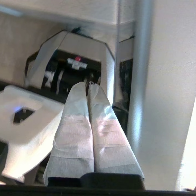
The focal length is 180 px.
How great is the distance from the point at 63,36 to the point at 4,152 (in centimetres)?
79.9

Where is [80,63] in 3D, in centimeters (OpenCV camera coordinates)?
(-9.7, -18.8, 94.3)

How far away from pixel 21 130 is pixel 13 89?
0.20 metres

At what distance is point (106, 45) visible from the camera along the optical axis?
0.93 m

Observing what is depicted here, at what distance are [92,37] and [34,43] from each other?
0.43 metres

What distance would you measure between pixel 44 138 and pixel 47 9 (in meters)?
0.25

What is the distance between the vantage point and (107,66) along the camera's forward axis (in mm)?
943

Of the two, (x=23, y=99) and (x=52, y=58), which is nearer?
(x=23, y=99)

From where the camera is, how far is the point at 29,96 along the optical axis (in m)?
0.42

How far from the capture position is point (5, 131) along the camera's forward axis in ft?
0.80

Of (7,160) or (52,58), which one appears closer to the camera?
(7,160)

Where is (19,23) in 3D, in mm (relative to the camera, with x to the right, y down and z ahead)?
(-506, -485, 1067)

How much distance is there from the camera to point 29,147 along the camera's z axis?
0.25 m

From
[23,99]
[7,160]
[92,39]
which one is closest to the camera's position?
[7,160]

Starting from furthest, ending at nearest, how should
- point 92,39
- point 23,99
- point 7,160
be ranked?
point 92,39, point 23,99, point 7,160

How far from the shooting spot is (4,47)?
3.690ft

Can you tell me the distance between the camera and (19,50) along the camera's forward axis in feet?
3.69

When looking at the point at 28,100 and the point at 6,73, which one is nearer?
the point at 28,100

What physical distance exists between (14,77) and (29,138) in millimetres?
1088

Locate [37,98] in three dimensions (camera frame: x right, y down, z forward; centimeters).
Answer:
(-15.3, 0.0, 42.6)

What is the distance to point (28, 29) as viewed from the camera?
3.534 feet

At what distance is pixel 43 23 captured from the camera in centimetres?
106.4

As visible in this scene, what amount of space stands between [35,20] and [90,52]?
0.46m
